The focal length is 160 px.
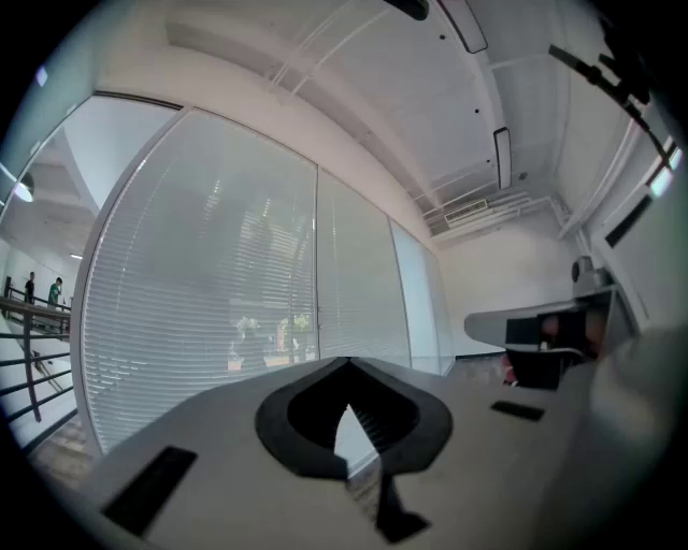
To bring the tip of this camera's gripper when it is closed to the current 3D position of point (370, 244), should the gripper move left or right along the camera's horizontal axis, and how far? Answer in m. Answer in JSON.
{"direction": "right", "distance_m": 0.258}

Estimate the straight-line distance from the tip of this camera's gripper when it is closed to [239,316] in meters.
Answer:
0.810

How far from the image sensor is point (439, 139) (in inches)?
82.24

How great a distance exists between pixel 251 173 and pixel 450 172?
3.651 m

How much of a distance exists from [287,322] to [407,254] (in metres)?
2.102

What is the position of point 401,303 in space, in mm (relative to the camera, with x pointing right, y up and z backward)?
(673, -335, -1878)

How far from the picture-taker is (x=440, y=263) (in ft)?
12.793

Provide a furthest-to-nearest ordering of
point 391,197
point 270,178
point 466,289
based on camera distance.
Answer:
point 466,289 > point 391,197 > point 270,178

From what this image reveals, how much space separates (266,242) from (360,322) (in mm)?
926

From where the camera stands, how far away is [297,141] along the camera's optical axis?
131.4 cm

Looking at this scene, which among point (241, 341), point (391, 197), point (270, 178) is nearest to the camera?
point (241, 341)

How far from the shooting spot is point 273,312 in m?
0.837

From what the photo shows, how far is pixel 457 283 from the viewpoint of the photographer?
3520 millimetres

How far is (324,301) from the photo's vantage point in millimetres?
1098

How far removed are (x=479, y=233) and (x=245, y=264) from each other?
4826mm

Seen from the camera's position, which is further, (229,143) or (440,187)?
(440,187)

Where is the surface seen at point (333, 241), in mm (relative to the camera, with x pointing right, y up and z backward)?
(-97, 286, -1317)

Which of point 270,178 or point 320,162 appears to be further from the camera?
point 320,162

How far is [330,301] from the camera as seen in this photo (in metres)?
1.139

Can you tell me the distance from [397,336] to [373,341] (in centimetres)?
42.6

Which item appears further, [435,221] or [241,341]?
[435,221]

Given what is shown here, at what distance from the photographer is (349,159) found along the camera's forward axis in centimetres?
195.9

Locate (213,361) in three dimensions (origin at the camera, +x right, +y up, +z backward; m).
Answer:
(-0.597, -0.389, -0.561)

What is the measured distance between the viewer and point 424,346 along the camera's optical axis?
205.5cm

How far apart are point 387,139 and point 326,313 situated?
9.764 feet

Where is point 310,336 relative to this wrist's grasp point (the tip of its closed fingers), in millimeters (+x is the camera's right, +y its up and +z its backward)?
(-226, -324, -841)

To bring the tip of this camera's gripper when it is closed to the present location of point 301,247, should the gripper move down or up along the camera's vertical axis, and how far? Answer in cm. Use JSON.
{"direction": "up", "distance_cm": 24.6}
